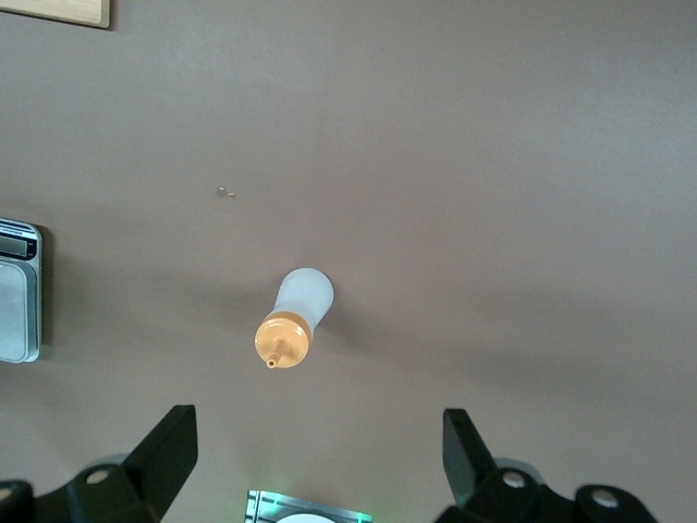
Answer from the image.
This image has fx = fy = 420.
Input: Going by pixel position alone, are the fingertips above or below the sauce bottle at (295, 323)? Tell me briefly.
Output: In the picture, the fingertips are below the sauce bottle at (295, 323).
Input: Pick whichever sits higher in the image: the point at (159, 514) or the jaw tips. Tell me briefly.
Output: In the image, the jaw tips appear higher than the point at (159, 514).
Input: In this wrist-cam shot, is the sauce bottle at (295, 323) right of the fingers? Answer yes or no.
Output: No.
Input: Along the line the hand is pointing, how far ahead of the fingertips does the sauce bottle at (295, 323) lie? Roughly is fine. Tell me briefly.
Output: 24cm more.
